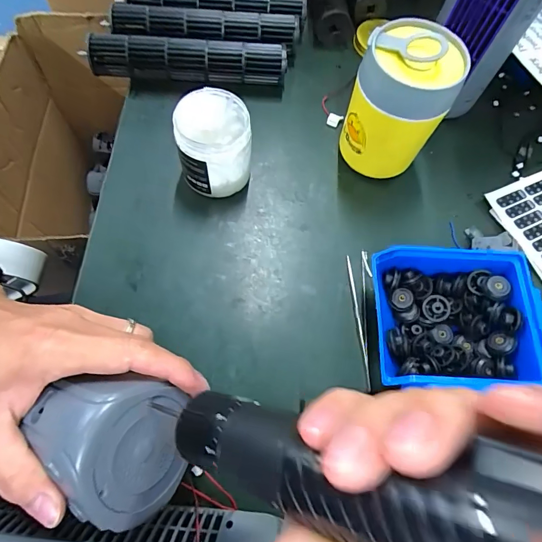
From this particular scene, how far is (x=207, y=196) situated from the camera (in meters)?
0.415

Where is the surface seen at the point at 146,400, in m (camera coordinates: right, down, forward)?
(-0.070, 0.073, 0.213)

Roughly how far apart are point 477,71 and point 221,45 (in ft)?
0.962

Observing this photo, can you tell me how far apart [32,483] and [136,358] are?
8.0 centimetres

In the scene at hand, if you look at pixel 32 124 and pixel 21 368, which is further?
pixel 32 124

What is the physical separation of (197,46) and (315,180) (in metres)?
0.215

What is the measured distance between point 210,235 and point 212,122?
113mm

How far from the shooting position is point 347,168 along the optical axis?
0.444 metres

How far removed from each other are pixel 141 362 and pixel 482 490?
0.572ft

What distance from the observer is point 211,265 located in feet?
1.272

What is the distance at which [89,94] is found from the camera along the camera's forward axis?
103.8 centimetres

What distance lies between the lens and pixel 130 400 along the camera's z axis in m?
0.208

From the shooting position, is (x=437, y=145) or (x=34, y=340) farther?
(x=437, y=145)

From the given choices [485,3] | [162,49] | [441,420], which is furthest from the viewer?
[162,49]

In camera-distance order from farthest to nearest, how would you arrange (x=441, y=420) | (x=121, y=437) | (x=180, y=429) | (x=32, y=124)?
(x=32, y=124), (x=121, y=437), (x=180, y=429), (x=441, y=420)

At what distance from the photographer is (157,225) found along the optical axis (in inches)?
15.98

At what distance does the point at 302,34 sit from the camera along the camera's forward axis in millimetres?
519

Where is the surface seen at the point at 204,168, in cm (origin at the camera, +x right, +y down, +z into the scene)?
(-6.5, -10.1, 36.9)

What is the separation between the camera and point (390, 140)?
0.375 m

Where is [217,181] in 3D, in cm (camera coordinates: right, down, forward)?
(-5.5, -9.2, 38.9)

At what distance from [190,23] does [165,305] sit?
36.0 centimetres

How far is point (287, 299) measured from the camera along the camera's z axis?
0.378m

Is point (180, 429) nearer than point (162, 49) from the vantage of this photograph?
Yes
